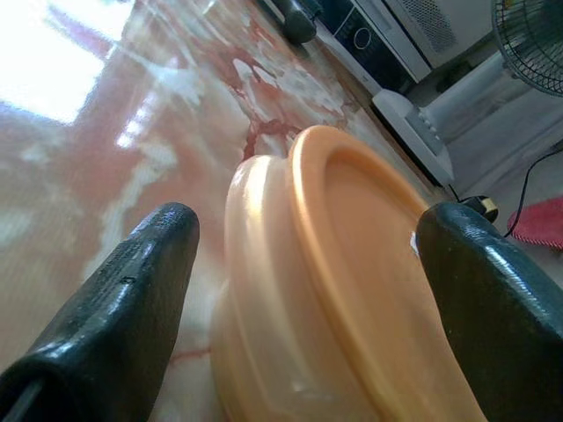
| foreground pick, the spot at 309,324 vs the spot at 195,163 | The spot at 309,324. |
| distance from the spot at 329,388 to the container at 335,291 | 2.1 cm. |
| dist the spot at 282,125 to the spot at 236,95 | 4.4 cm. |
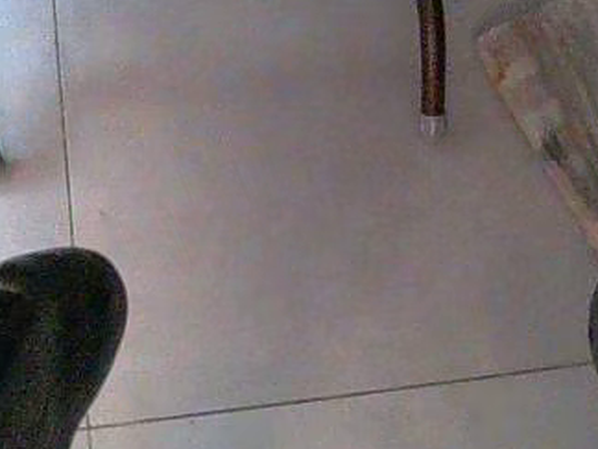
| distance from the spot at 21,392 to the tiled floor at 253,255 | 57.1 cm. |
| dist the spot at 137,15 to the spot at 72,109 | 10.4 cm. |
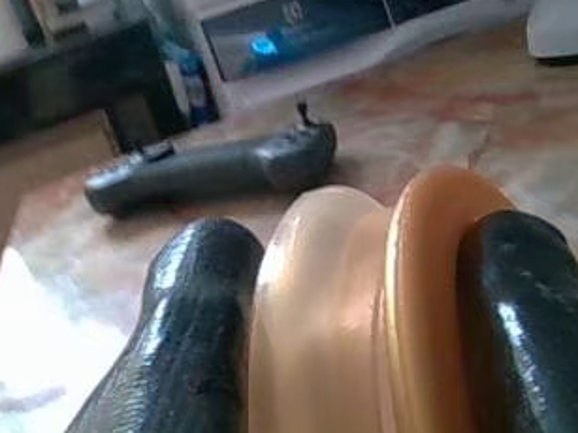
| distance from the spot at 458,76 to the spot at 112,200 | 28.0 cm. |
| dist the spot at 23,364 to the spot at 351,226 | 30.2 cm. |
